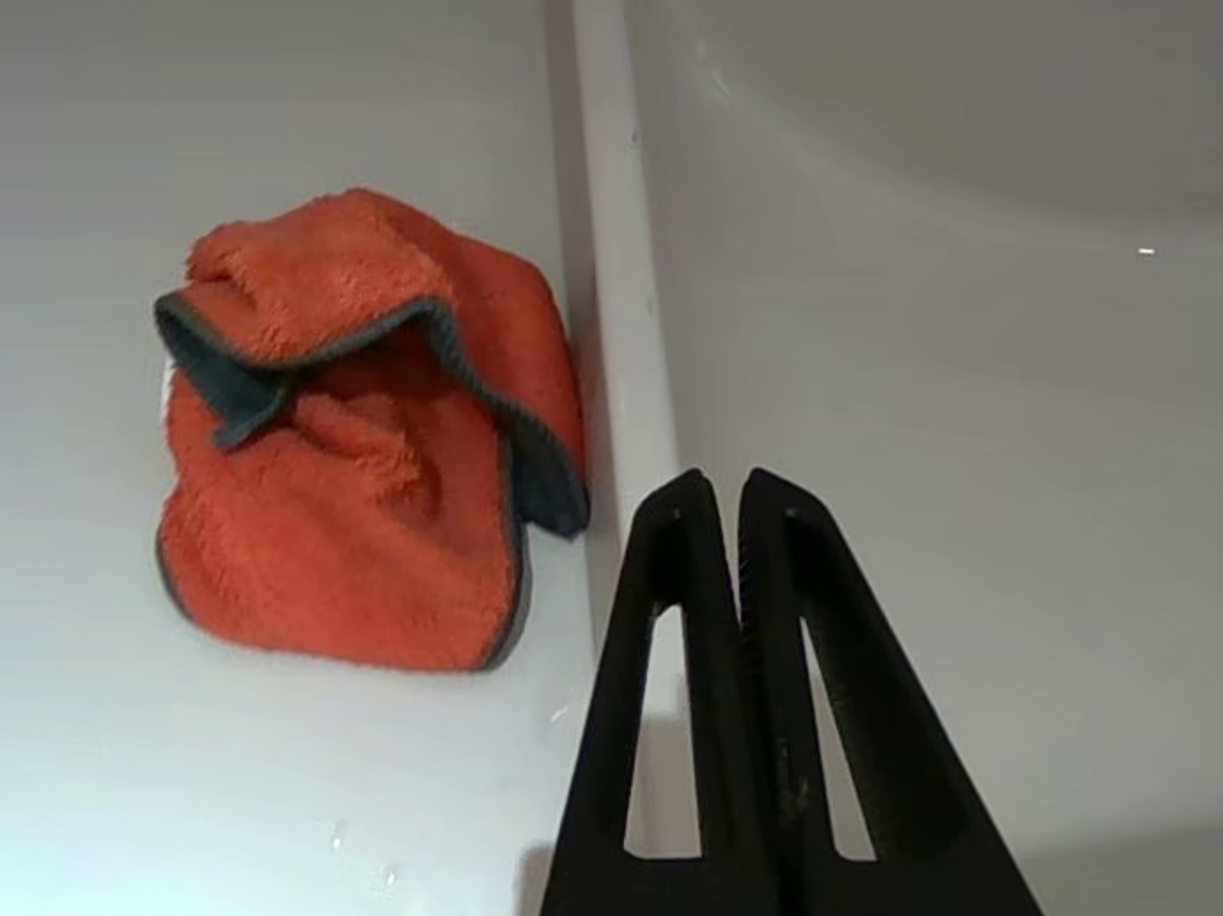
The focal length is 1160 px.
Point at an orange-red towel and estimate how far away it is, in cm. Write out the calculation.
Position in the image: (376, 433)
Opposite edges: (368, 191), (375, 663)
Apparent size = sqrt((375 - 368)**2 + (663 - 191)**2) = 472 px
Physical size ~ 11.7 cm
Depth = focal length * physical size / apparent size = 1160 * 11.7 / 472 = 28.8 cm
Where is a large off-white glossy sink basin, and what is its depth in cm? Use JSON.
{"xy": [1005, 153], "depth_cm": 42.0}
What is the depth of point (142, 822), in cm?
28.1
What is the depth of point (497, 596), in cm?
28.5
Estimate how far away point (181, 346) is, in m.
0.286
